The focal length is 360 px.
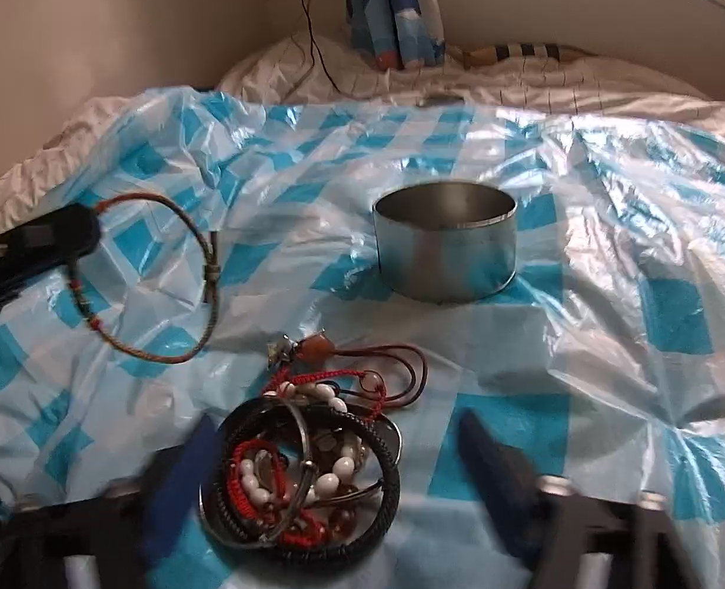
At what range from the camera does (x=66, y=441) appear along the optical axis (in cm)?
14.8

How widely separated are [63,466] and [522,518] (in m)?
0.227

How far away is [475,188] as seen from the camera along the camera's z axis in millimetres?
261

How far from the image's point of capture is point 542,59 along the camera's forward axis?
2.408ft

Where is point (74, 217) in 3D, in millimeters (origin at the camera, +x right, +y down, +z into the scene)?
(-104, -31, 99)

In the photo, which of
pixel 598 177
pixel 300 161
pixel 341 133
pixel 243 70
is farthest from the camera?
pixel 243 70

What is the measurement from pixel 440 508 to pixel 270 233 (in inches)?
10.33

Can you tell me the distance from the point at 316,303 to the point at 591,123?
0.526 metres

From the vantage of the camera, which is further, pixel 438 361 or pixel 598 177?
pixel 598 177

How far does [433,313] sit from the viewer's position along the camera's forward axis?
21.1cm

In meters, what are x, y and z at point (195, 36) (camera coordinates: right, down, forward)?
(-0.472, -0.784, 0.791)

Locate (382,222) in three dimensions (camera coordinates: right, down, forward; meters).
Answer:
(0.013, -0.045, 0.224)

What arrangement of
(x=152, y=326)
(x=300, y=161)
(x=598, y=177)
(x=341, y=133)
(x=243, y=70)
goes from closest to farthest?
(x=152, y=326), (x=598, y=177), (x=300, y=161), (x=341, y=133), (x=243, y=70)

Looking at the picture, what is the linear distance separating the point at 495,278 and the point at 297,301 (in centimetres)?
13.1

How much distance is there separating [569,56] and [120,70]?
1189 millimetres

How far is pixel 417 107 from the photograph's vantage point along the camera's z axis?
2.180 ft

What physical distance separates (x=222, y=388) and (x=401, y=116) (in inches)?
22.22

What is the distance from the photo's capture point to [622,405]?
0.131 meters

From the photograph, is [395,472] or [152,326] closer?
[395,472]

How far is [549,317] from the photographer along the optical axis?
0.599ft

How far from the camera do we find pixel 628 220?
0.239 m

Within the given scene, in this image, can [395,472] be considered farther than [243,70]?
No

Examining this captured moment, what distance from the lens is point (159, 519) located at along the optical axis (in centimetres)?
6.2
